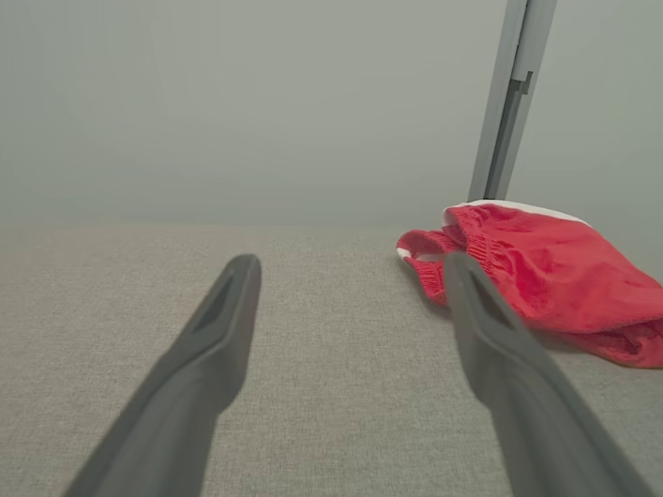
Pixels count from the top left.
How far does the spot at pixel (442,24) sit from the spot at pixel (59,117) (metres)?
approximately 0.551 m
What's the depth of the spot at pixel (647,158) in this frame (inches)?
approximately 28.7 in
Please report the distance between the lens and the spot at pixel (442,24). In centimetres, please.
approximately 62.7 cm
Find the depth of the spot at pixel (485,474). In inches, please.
approximately 8.6 in
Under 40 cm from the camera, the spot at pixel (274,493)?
yes
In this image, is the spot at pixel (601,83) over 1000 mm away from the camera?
no
